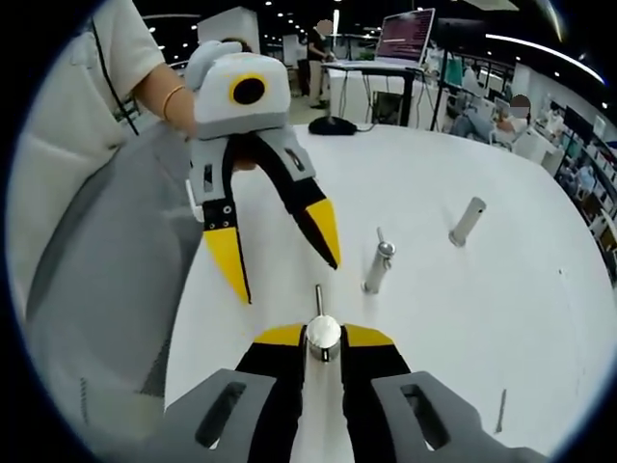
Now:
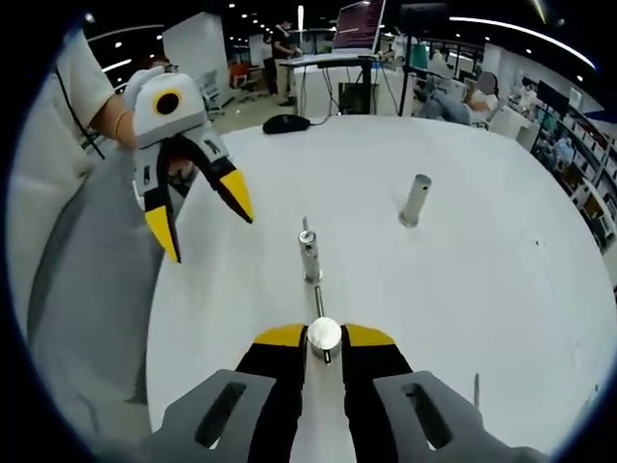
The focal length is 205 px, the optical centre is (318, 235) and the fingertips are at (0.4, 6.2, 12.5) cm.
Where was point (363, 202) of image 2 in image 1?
[417, 216]
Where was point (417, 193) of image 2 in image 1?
[471, 215]
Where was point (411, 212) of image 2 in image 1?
[461, 232]
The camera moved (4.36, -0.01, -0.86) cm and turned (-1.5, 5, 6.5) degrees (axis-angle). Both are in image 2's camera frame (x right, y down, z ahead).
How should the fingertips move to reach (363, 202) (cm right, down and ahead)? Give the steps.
In image 1: (417, 216)
Lens distortion: too large to triangulate
Estimated depth ~ 26.1 cm
Right of the camera ~ 5.9 cm
Down from the camera ~ -4.4 cm
Offset = (right, down, depth) - fingertips = (5.9, -4.4, 26.1) - (0.4, 6.2, 12.5) = (5.5, -10.6, 13.6) cm
Between the fingers? no
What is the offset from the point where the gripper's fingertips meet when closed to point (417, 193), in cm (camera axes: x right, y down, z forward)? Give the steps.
In image 1: (471, 215)
Lens distortion: too large to triangulate
Estimated depth ~ 19.8 cm
Right of the camera ~ 10.5 cm
Down from the camera ~ -4.5 cm
Offset = (right, down, depth) - fingertips = (10.5, -4.5, 19.8) - (0.4, 6.2, 12.5) = (10.1, -10.7, 7.3) cm
Between the fingers? no
